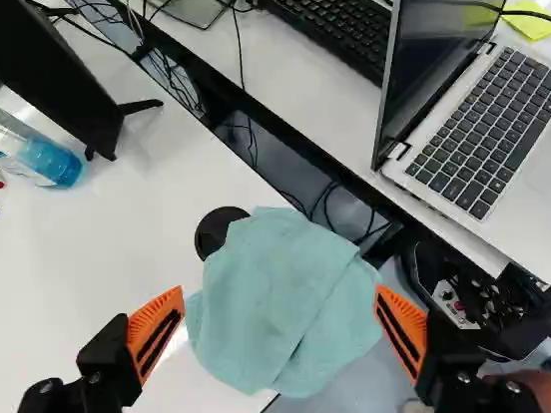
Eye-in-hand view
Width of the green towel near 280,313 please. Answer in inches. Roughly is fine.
About 8 inches.
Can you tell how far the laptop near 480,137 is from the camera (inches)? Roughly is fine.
About 12 inches.
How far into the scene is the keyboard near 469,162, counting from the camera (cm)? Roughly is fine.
About 29 centimetres.
